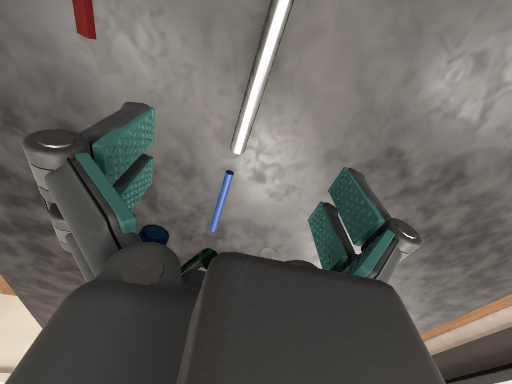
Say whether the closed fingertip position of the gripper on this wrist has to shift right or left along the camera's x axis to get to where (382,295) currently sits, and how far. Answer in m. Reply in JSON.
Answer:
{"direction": "right", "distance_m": 0.026}

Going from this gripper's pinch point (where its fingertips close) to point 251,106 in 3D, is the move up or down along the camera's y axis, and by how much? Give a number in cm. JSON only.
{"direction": "up", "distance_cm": 8.5}

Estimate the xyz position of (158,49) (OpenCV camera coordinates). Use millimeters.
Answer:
(-102, -149, 221)

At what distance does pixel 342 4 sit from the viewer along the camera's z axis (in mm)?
199

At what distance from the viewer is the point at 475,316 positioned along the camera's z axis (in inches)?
120.44

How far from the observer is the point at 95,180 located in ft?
0.202

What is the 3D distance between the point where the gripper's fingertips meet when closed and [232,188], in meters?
0.202

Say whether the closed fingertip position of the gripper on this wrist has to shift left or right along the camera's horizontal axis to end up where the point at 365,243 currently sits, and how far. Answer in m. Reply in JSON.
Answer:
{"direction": "right", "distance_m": 0.062}

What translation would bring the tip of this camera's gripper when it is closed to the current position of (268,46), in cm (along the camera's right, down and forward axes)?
(1.9, -12.9, 6.8)

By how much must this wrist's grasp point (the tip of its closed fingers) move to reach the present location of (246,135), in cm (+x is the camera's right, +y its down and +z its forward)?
(-0.5, -5.8, 12.6)

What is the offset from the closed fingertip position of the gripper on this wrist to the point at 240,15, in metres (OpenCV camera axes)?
(-0.008, -0.159, 0.069)

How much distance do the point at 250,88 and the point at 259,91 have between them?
1.0cm

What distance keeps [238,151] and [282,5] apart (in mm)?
149

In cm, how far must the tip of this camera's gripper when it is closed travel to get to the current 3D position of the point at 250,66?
15.8

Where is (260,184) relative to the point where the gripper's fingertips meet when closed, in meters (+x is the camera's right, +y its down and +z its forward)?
(0.014, 0.000, 0.194)

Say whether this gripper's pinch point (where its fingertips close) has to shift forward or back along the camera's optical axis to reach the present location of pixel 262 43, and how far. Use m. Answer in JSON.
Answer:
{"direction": "forward", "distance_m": 0.069}

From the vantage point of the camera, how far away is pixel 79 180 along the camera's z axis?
0.200ft

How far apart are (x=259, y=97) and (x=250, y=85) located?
1.6cm

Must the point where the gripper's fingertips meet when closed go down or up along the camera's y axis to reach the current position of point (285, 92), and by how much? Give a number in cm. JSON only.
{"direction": "up", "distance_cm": 10.5}

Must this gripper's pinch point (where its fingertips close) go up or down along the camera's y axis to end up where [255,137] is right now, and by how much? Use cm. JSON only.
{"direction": "up", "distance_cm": 6.1}
